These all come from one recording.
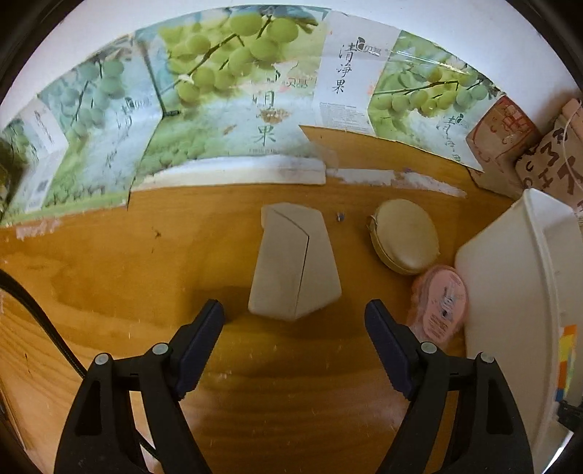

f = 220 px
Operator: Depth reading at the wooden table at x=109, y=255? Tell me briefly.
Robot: 122 millimetres or so.
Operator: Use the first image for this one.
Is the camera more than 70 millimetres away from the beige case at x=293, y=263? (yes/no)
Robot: Yes.
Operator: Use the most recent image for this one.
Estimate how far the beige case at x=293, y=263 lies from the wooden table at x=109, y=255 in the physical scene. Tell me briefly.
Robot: 133 millimetres or so.
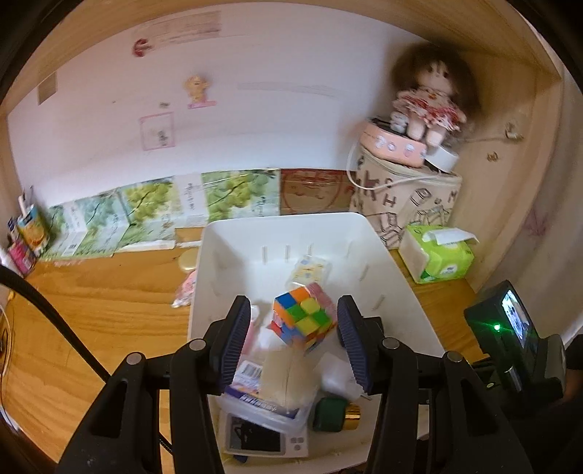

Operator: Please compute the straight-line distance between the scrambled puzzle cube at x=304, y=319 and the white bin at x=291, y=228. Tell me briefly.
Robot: Roughly 160 millimetres.
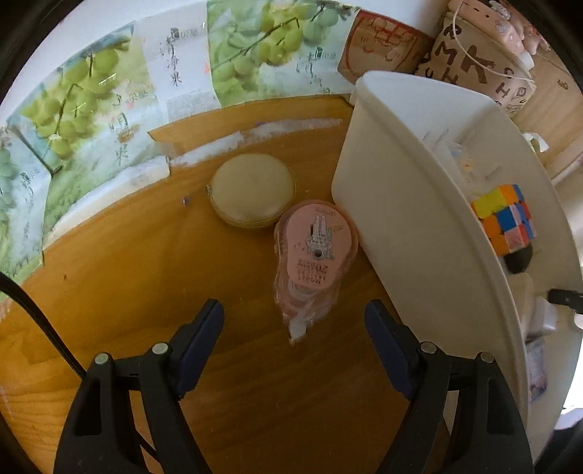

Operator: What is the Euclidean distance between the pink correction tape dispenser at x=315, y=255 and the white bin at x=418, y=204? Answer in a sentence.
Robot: My estimate is 61 millimetres.
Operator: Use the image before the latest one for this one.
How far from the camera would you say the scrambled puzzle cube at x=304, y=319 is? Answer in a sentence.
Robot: It's roughly 221 millimetres from the lens.
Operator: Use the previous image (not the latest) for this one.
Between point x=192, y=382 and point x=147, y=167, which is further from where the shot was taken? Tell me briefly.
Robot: Looks like point x=147, y=167.
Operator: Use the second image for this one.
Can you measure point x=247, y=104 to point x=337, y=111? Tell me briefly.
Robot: Around 169 millimetres, point to point.
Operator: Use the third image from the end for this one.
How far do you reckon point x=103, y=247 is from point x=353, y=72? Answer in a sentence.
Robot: That's roughly 255 millimetres.
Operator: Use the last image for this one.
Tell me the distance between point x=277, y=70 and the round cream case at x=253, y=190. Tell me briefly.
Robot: 172 millimetres or so.
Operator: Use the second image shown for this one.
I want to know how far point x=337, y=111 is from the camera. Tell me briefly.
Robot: 369 millimetres.
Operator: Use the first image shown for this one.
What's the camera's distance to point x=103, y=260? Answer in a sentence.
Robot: The camera is 120 millimetres from point x=103, y=260.
